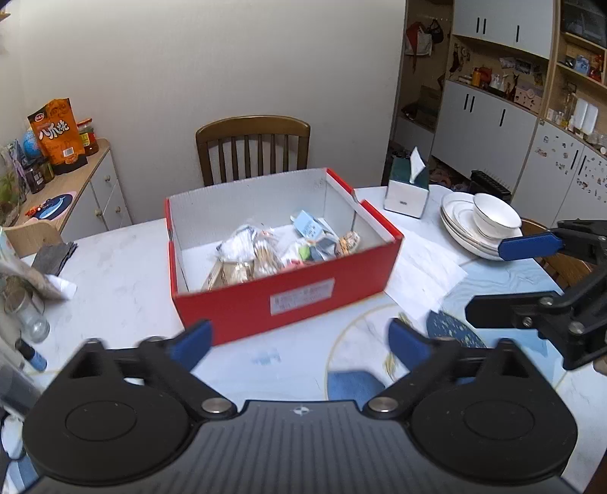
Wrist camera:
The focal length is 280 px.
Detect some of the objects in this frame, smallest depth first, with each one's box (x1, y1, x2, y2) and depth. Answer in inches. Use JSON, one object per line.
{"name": "red cardboard box", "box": [165, 169, 403, 345], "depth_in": 17.3}
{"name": "white paper sheet", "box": [385, 229, 466, 319], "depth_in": 17.4}
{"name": "white bowl", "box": [473, 193, 522, 239], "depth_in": 18.8}
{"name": "white tissue box", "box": [384, 148, 429, 218], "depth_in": 21.7}
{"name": "glass jar", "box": [77, 118, 99, 156], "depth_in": 28.7}
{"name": "brown wooden chair", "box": [195, 116, 310, 186], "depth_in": 40.8}

